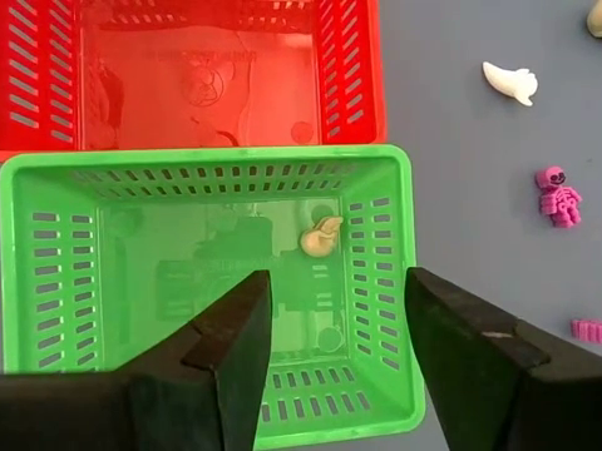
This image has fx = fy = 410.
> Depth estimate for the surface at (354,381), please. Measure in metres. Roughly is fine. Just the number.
0.19
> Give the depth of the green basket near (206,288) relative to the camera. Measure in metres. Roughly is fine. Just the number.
0.20
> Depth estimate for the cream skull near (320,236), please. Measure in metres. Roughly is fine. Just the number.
0.20
